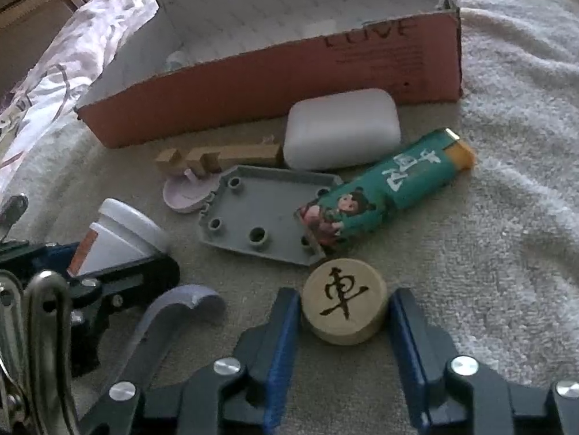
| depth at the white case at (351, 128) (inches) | 6 |
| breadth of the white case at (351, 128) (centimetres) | 5 |
